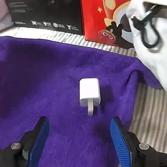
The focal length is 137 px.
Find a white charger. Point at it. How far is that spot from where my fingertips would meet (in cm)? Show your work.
Where the fingertips would meet: at (80, 121), depth ≈ 12.9 cm
White charger: at (90, 93), depth ≈ 17.0 cm
Forward = object depth - fingertip depth = 17.0 - 12.9 = 4.1 cm
Right of the fingertips ≈ 1.2 cm
Down from the fingertips ≈ -2.5 cm
Total distance = √(forward² + right² + down²) = √(4.1² + 1.2² + (-2.5)²) = 4.9 cm
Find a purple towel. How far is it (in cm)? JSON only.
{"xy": [32, 88], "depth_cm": 21.4}
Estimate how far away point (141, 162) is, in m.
0.065
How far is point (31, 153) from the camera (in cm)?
7.0
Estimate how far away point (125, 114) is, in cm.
15.1
